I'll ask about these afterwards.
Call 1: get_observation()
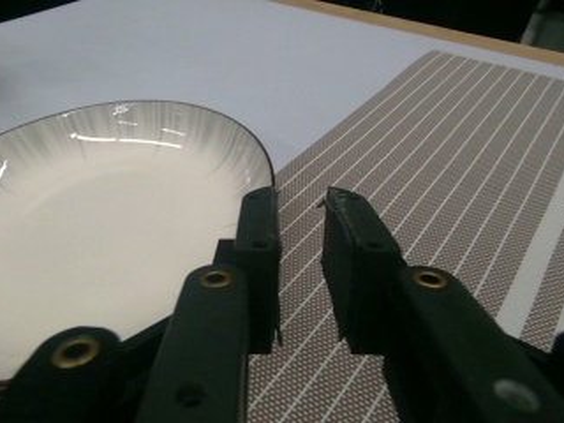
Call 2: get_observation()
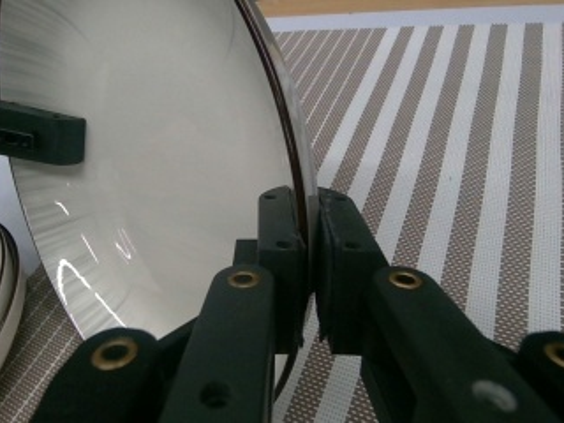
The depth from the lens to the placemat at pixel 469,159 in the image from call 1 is twenty-seven centimetres.
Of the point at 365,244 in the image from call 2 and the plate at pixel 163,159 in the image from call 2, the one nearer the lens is the point at 365,244 in the image from call 2.
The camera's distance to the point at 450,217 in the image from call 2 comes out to nineteen centimetres.
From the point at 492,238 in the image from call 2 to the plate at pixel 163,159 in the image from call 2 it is fifteen centimetres.
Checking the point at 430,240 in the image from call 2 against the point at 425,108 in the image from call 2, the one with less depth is the point at 430,240 in the image from call 2.
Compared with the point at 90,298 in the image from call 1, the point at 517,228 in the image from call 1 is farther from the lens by three centimetres.
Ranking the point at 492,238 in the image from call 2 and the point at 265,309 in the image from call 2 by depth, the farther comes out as the point at 492,238 in the image from call 2.
